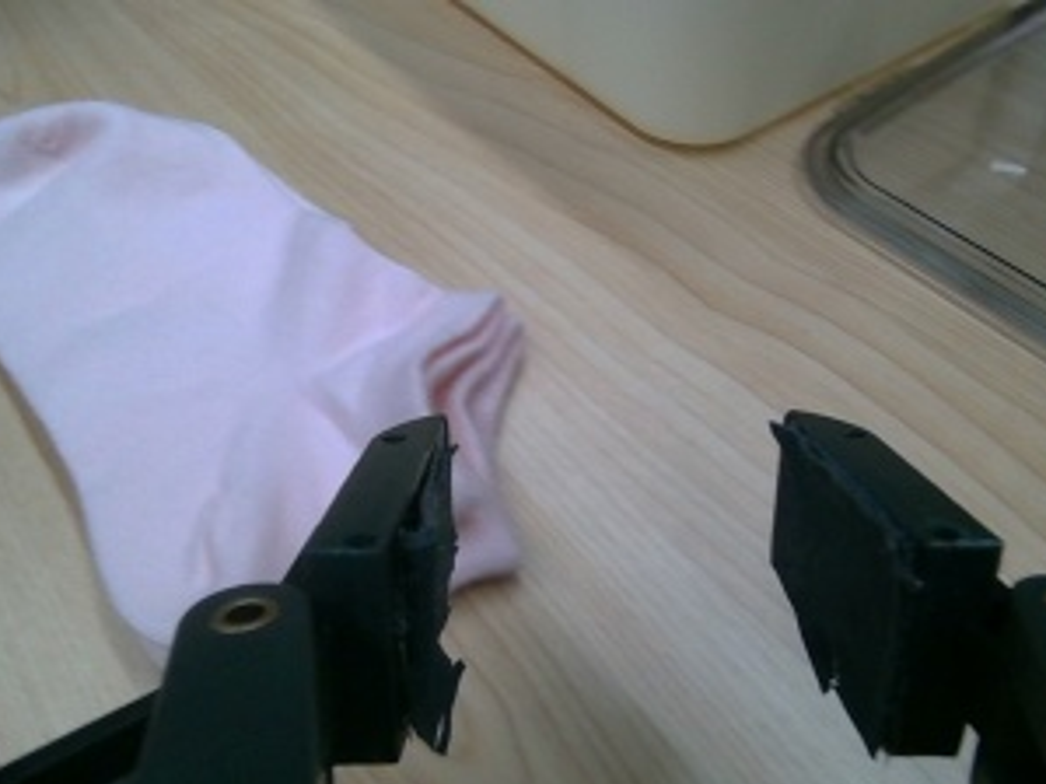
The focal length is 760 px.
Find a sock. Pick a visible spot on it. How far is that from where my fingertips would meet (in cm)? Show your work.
Where the fingertips would meet: pixel (611, 464), depth ≈ 11.2 cm
Sock: pixel (215, 369), depth ≈ 17.3 cm
Ahead = object depth − fingertip depth = 17.3 − 11.2 = 6.1 cm
Right of the fingertips ≈ -8.6 cm
Down from the fingertips ≈ -1.8 cm
Straight-line distance = √(ahead² + right² + down²) = √(6.1² + (-8.6)² + (-1.8)²) = 10.7 cm
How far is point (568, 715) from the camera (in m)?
0.134
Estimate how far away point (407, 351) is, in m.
0.174
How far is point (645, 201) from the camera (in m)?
0.216
